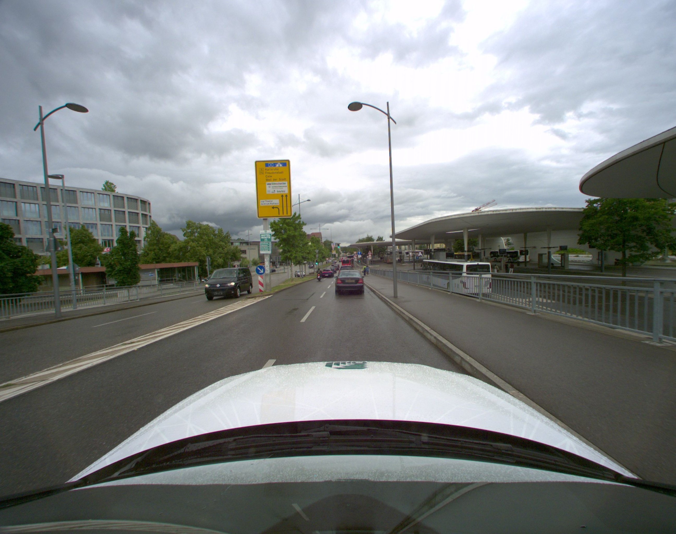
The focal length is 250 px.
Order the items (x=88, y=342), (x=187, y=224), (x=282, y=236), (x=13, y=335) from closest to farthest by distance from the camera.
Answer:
(x=88, y=342), (x=13, y=335), (x=282, y=236), (x=187, y=224)

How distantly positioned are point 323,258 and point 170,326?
187 ft

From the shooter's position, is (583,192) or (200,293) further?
(200,293)

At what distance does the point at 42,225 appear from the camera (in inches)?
2106

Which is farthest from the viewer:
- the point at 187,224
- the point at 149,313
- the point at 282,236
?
the point at 187,224

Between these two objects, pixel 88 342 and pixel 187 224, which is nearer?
pixel 88 342

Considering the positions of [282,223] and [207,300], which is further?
[282,223]

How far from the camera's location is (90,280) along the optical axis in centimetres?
3227

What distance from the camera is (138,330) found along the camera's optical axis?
24.0ft

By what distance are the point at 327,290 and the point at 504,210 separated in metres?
18.2

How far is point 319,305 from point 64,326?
345 inches

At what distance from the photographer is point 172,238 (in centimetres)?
4863

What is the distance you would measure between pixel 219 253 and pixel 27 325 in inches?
1532

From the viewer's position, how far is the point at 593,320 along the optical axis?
492 centimetres

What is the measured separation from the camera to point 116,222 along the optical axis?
63.3 metres

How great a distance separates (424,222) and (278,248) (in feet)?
57.8

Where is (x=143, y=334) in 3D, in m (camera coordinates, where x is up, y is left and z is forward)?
(-1.76, 5.13, 6.52)

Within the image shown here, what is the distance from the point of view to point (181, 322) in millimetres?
7877

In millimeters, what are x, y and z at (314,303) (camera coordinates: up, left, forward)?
(-1605, 1193, 10719)

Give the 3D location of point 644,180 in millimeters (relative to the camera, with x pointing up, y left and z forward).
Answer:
(3698, -13213, 11073)

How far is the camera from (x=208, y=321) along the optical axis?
7.40m

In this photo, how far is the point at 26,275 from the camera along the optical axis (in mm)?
11504

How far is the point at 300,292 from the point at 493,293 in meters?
11.2
